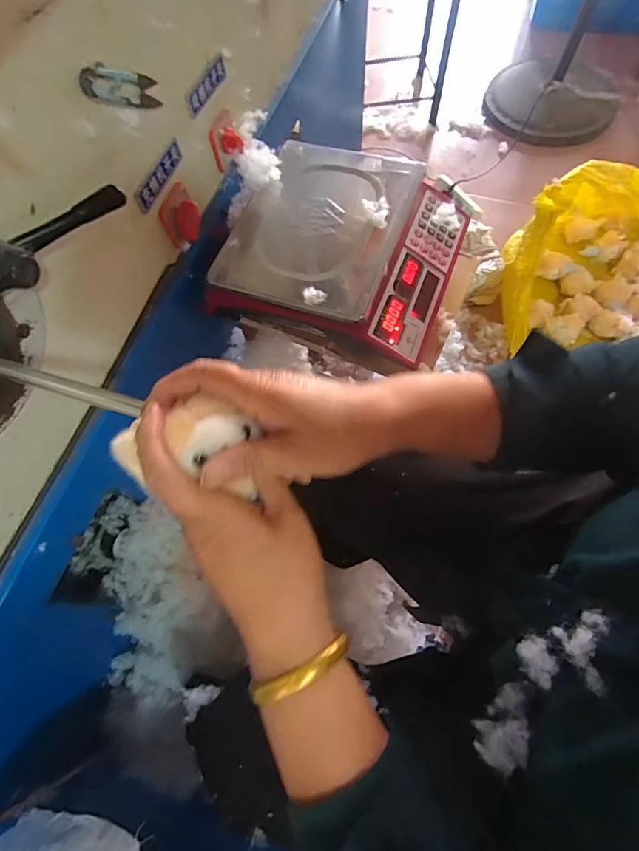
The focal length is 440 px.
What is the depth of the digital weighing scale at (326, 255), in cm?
64.5
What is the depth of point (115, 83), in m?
0.426
